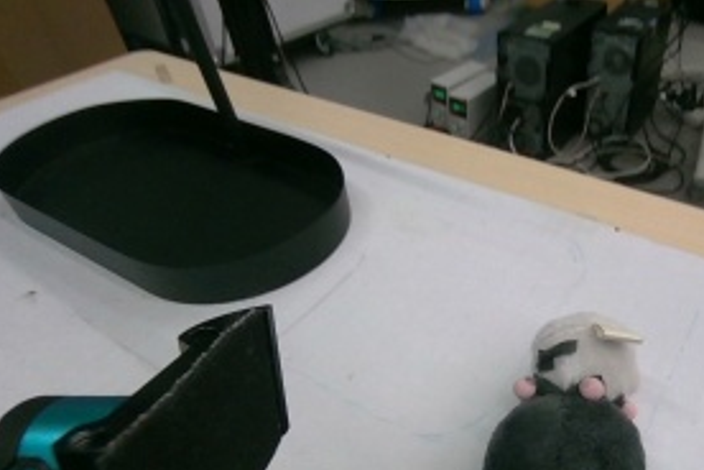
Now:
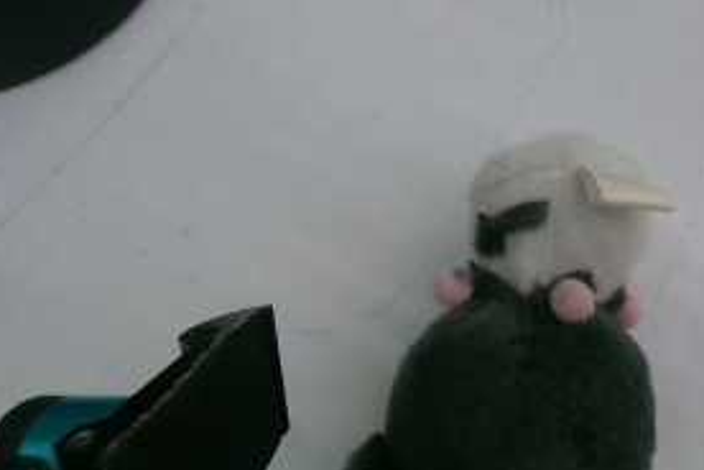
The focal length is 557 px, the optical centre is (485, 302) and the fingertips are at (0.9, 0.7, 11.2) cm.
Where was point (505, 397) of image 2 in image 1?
[556, 432]
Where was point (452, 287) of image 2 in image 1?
[525, 386]
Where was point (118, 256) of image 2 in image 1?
[307, 389]
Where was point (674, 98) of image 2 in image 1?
[655, 307]
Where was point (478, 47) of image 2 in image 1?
[531, 279]
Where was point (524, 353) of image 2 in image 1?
[566, 411]
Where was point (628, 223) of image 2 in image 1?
[622, 353]
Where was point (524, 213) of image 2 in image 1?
[564, 346]
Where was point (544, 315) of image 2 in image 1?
[576, 397]
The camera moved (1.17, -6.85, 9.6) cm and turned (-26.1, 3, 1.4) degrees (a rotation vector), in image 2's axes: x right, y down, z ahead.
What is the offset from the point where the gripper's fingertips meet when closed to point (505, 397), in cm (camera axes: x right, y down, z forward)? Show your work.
In image 1: (556, 432)
Lens distortion: small
With the camera's turn undone = (556, 432) rotated by (26.1, -3, -1.4) degrees = (526, 172)
Shift in y = 172 - 397 = -225 px
Pixels from centre = 172 - 302 = -130 px
Depth = (focal length · move down - pixels from centre · move ahead) / shift = (557 · (-6.85) - (-130) · 9.6) / (-225) = (-3815.45 - (-1248)) / (-225) = -2567.45 / (-225) = 11.4 cm
Right of the camera = (x - centre x) · depth / focal length = (505 - 485) · 11.4 / 557 = 0.4 cm
Down from the camera = (y - centre y) · depth / focal length = (397 - 302) · 11.4 / 557 = 1.9 cm
Offset = (right, down, depth) - fingertips = (0.4, 1.9, 11.4) - (0.9, 0.7, 11.2) = (-0.5, 1.2, 0.2) cm
Between the fingers? maybe
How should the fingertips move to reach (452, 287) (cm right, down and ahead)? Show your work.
In image 1: (525, 386)
Lens distortion: small
With the camera's turn undone = (525, 386) rotated by (26.1, -3, -1.4) degrees = (495, 126)
Shift in y = 126 - 287 = -161 px
Pixels from centre = 126 - 302 = -176 px
Depth = (focal length · move down - pixels from centre · move ahead) / shift = (557 · (-6.85) - (-176) · 9.6) / (-161) = (-3815.45 - (-1689.6)) / (-161) = -2125.85 / (-161) = 13.2 cm
Right of the camera = (x - centre x) · depth / focal length = (452 - 485) · 13.2 / 557 = -0.8 cm
Down from the camera = (y - centre y) · depth / focal length = (287 - 302) · 13.2 / 557 = -0.4 cm
Offset = (right, down, depth) - fingertips = (-0.8, -0.4, 13.2) - (0.9, 0.7, 11.2) = (-1.7, -1.1, 2.0) cm
Between the fingers? no
